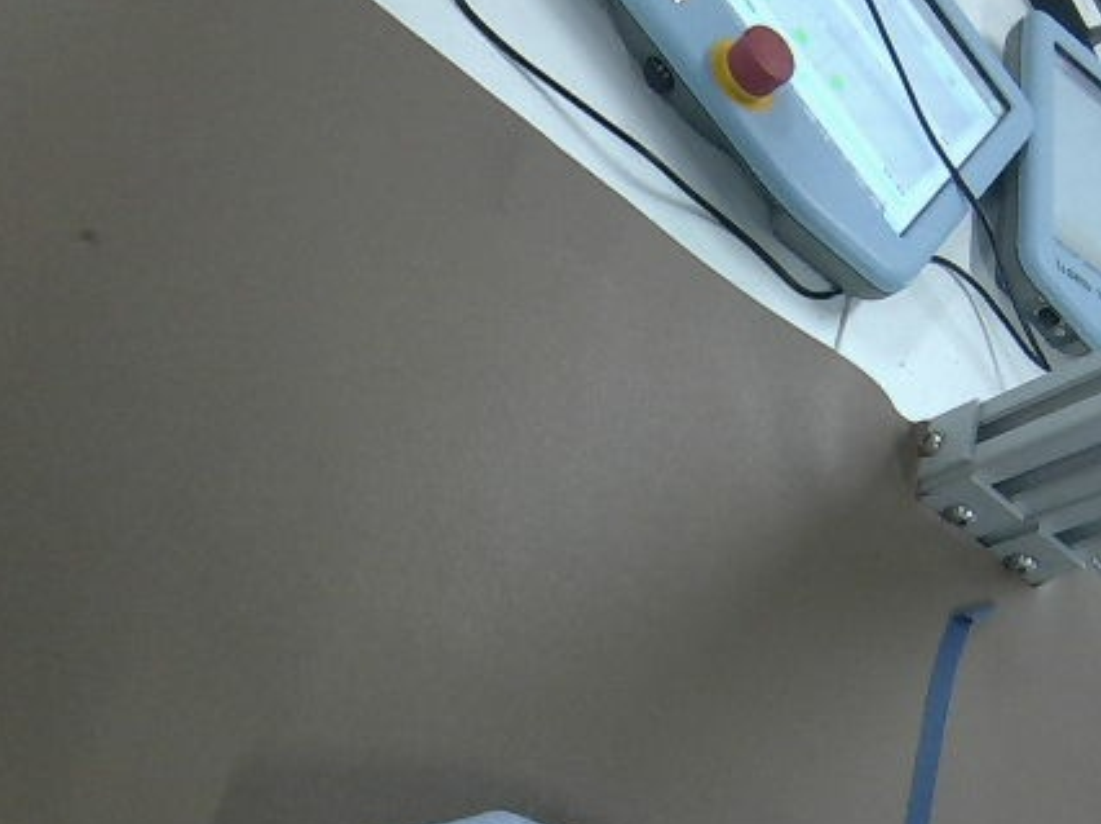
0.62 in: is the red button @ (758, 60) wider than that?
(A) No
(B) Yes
B

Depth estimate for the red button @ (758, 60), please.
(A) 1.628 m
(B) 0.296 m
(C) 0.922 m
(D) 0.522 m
D

